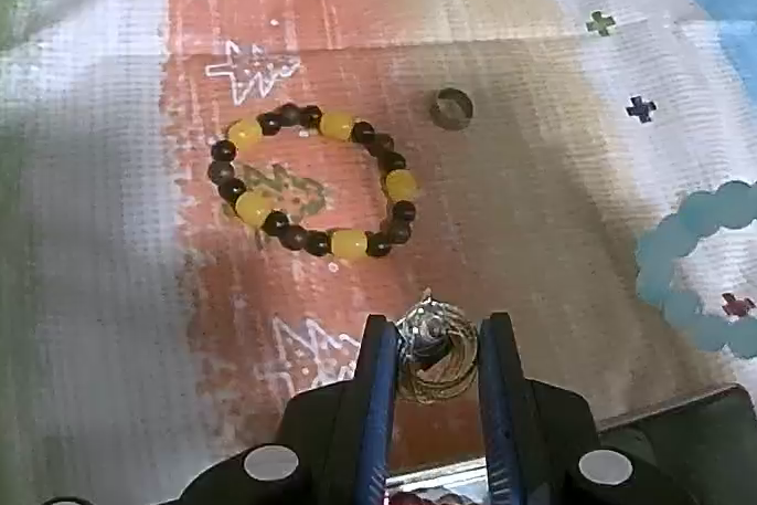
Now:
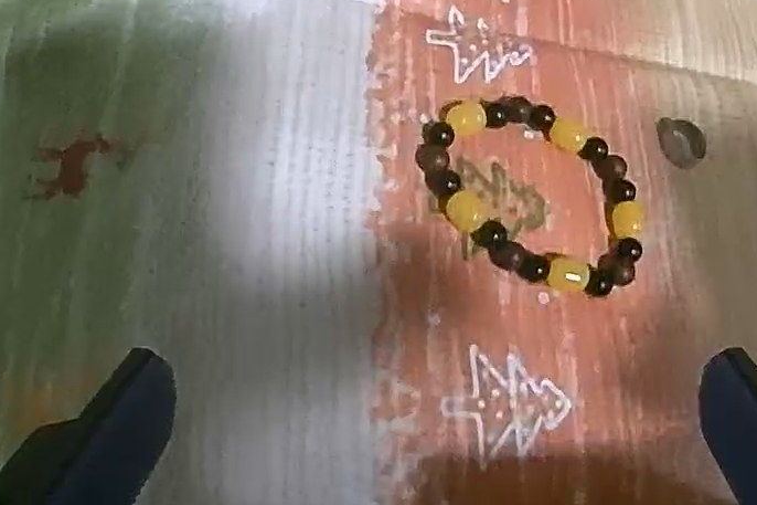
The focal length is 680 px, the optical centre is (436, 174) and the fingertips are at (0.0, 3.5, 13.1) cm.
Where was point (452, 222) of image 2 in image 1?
[243, 220]
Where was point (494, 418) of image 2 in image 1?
[301, 374]
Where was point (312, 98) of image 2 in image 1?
[117, 146]
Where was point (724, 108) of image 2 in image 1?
[495, 68]
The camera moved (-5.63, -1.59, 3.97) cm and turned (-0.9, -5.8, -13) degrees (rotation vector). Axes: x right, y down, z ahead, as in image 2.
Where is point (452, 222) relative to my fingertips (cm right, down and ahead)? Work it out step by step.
Match in image 1: (243, 220)
Lens distortion: small
Corrected for the turn = (243, 220) rotated by (0.9, 5.8, 13) degrees = (311, 173)
Parallax in x = 311 − 452 = -141 px
Pixels from centre = 311 − 436 = -125 px
Depth = (focal length × move right − pixels from centre × move ahead) ÷ parallax = (680 × (-5.63) − (-125) × 3.97) ÷ (-141) = (-3828.4 − (-496.25)) ÷ (-141) = -3332.15 ÷ (-141) = 23.6 cm
Right of the camera = (x − centre x) × depth ÷ focal length = (452 − 436) × 23.6 ÷ 680 = 0.6 cm
Down from the camera = (y − centre y) × depth ÷ focal length = (222 − 174) × 23.6 ÷ 680 = 1.7 cm
Offset = (right, down, depth) − fingertips = (0.6, 1.7, 23.6) − (0.0, 3.5, 13.1) = (0.6, -1.8, 10.5) cm
Between the fingers? no
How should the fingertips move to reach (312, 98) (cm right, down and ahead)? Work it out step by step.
Match in image 1: (117, 146)
Lens distortion: too large to triangulate
Depth ≈ 23.3 cm
Right of the camera = (x − centre x) × depth ÷ focal length = (312 − 436) × 23.3 ÷ 680 = -4.2 cm
Down from the camera = (y − centre y) × depth ÷ focal length = (98 − 174) × 23.3 ÷ 680 = -2.6 cm
Offset = (right, down, depth) − fingertips = (-4.2, -2.6, 23.3) − (0.0, 3.5, 13.1) = (-4.2, -6.1, 10.2) cm
Between the fingers? no
